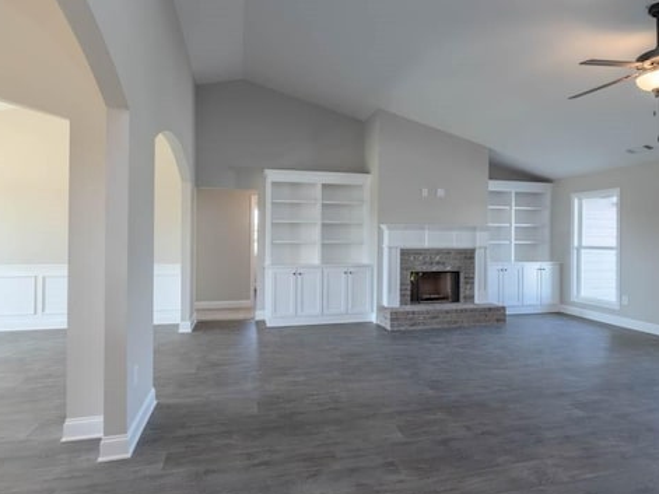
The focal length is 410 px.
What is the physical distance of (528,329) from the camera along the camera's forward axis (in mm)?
6113

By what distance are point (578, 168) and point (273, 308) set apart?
18.5ft

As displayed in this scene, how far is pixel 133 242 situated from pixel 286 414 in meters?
1.73

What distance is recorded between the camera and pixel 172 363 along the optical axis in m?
4.55

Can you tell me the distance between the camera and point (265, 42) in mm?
5272

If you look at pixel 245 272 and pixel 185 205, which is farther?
pixel 245 272

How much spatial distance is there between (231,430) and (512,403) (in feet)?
7.51

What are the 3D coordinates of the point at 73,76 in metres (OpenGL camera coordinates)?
(-1.73, 1.15, -2.78)

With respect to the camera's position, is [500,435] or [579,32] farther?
[579,32]

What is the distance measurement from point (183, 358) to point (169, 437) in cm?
194

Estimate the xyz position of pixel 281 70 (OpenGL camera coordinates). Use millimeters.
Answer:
(-702, 2617, -6011)

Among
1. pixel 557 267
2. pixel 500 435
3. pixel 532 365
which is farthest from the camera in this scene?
pixel 557 267

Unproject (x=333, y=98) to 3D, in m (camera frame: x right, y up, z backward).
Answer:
(0.07, 2.40, -6.55)

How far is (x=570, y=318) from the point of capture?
276 inches

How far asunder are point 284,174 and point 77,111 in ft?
12.7

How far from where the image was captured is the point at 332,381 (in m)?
3.97

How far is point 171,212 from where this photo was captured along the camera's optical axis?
6.70m

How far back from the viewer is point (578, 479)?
2334 millimetres

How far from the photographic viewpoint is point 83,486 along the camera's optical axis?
2.32 m

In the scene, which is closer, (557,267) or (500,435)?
(500,435)

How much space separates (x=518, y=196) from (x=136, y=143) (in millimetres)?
7049

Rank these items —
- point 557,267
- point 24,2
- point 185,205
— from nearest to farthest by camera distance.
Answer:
point 24,2
point 185,205
point 557,267

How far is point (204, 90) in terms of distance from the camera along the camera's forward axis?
266 inches
